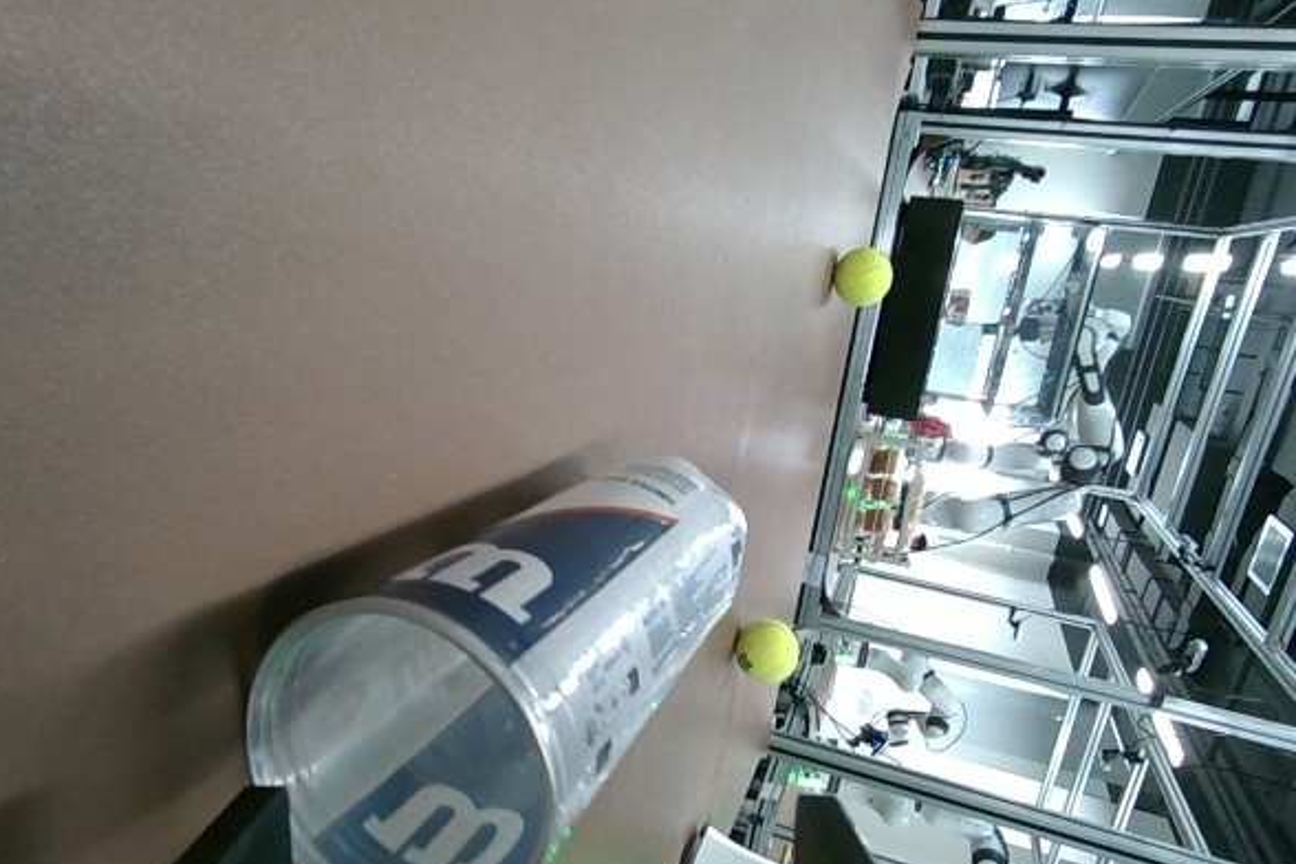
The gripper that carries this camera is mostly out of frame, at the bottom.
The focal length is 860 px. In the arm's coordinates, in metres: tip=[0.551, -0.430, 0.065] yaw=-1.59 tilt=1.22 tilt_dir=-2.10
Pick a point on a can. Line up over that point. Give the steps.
Can: pixel (512, 686)
Spot straight below the gripper: (272, 746)
Offset right in the picture: about 0.017 m
Offset up in the picture: about 0.021 m
Picture right, in the arm's axes = (cos(yaw), sin(yaw)) = (cos(-1.59), sin(-1.59)) = (-0.019, -1.000)
Picture up, in the arm's axes = (-sin(yaw), cos(yaw)) = (1.000, -0.019)
Move = offset right * picture right + offset up * picture up = 0.017 * (-0.019, -1.000) + 0.021 * (1.000, -0.019) = (0.021, -0.017) m
New position = tip + move = (0.551, -0.430) + (0.021, -0.017) = (0.572, -0.447) m
Distance to move = sqrt(0.021^2 + (-0.017)^2) = 0.027 m
Lined up before the move (within 0.02 m)? 0.027 >= 0.02, so no
